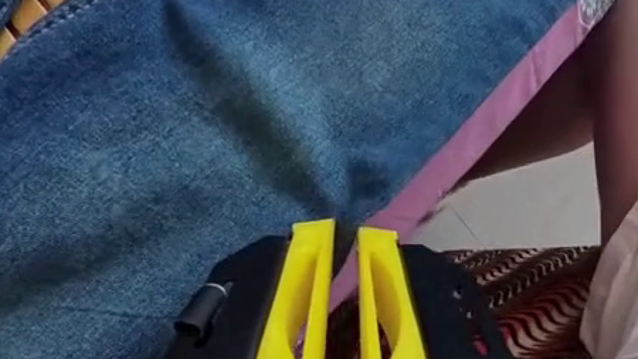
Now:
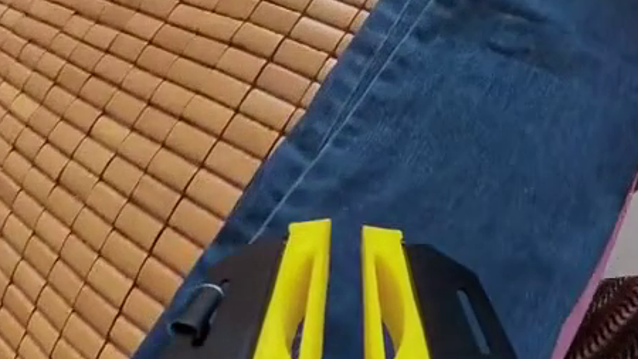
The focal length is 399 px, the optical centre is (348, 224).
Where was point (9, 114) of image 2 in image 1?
out of view
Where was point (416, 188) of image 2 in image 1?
out of view
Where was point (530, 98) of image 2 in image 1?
out of view
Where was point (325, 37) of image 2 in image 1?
out of view
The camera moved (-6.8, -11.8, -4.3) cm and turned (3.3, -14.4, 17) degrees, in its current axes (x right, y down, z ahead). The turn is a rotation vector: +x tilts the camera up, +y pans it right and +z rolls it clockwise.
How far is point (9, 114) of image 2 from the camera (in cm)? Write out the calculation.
Same point in image 1: out of view, so can't triangulate
Depth by eye: about 31.3 cm
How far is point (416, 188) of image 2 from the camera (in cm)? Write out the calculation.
Same point in image 1: out of view, so can't triangulate
Depth by eye: about 25.8 cm
